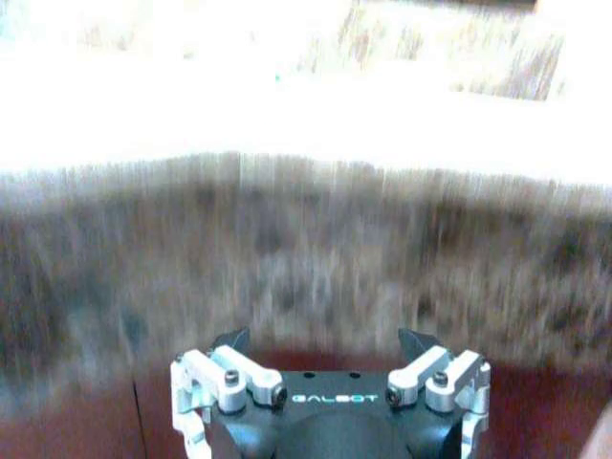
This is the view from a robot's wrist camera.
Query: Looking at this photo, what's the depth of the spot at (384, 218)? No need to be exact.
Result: Around 32 cm.
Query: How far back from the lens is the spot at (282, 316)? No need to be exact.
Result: Around 36 cm.
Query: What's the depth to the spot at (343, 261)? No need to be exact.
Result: Around 34 cm.
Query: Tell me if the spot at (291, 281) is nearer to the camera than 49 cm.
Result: Yep.
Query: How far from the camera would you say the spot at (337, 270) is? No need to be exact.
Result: Around 35 cm.
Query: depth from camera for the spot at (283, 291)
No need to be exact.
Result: Around 35 cm.
